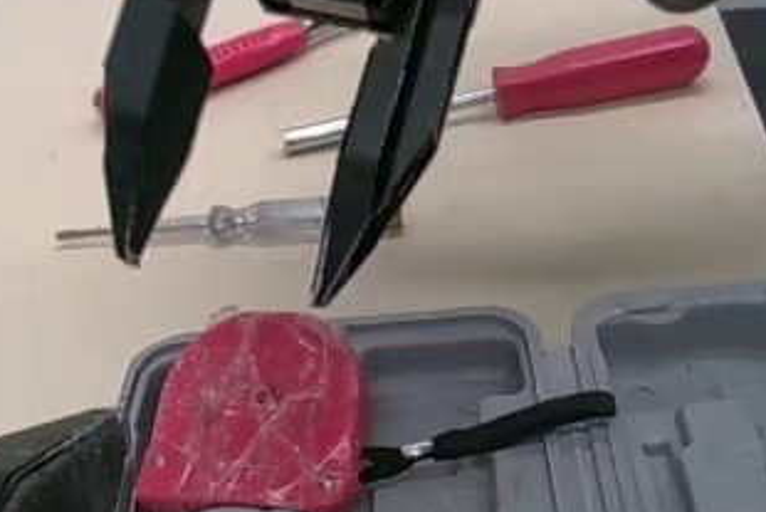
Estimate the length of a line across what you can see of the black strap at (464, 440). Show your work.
Real size ≈ 6.7 cm
Endpoints: (363, 467), (614, 401)
Size in pixels = sqrt((614 - 363)^2 + (467 - 401)^2) = 260 px
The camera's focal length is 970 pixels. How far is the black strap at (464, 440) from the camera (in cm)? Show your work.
Depth = focal length * real size / size in pixels = 970 * 6.7 / 260 = 25.0 cm
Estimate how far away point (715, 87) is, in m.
0.388
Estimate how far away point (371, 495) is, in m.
0.257
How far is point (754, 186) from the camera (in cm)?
34.0
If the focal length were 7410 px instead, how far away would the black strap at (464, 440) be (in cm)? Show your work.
Depth = focal length * real size / size in pixels = 7410 * 6.7 / 260 = 190.9 cm
